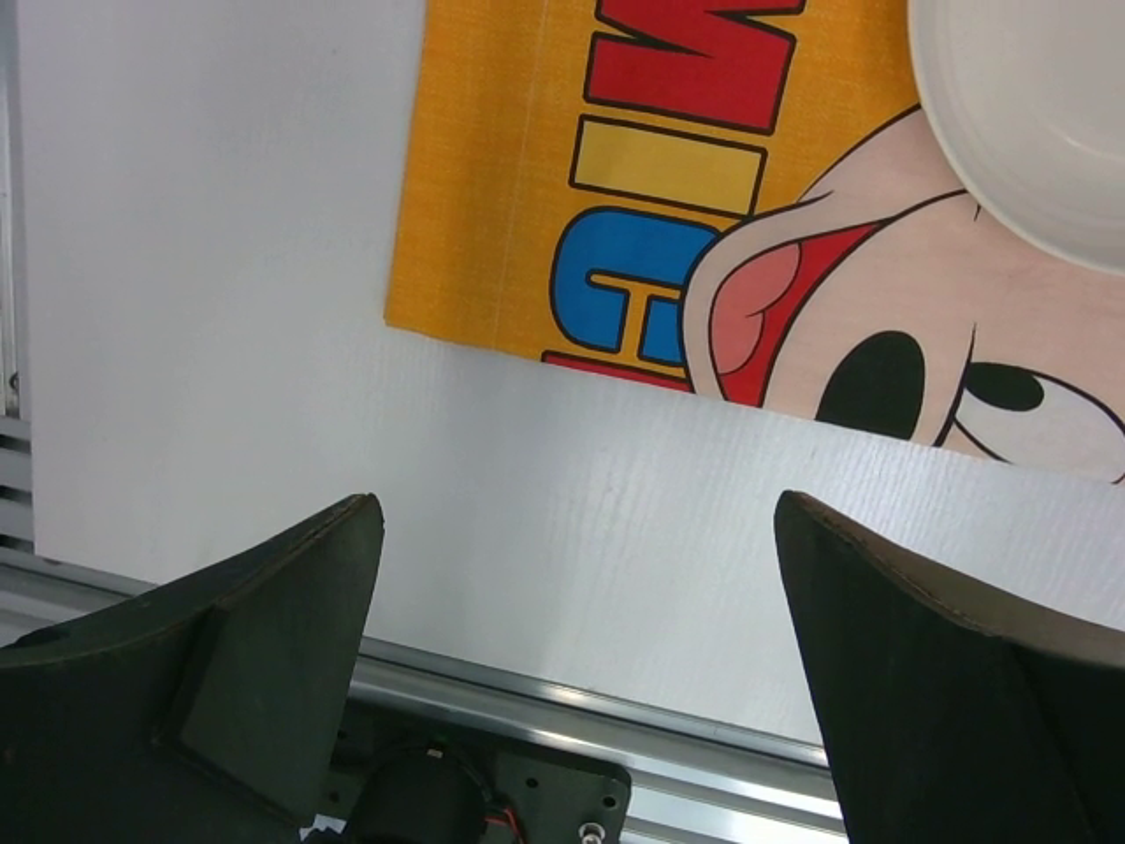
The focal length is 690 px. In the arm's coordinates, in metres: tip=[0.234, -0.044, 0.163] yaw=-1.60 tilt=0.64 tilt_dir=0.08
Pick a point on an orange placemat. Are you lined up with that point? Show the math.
Orange placemat: at (700, 197)
Going straight down, the gripper lands at: (607, 387)
Offset right in the image ≈ 0.036 m
Offset up in the image ≈ 0.077 m
Image right, in the arm's axes = (cos(yaw), sin(yaw)) = (cos(-1.60), sin(-1.60)) = (-0.029, -1.000)
Image up, in the arm's axes = (-sin(yaw), cos(yaw)) = (1.000, -0.029)
Move = offset right * image right + offset up * image up = 0.036 * (-0.029, -1.000) + 0.077 * (1.000, -0.029) = (0.076, -0.038) m
Goal = tip + move = (0.234, -0.044) + (0.076, -0.038) = (0.310, -0.082) m
Distance to move = sqrt(0.076^2 + (-0.038)^2) = 0.085 m
Lined up (within 0.02 m)? 0.085 >= 0.02, so no
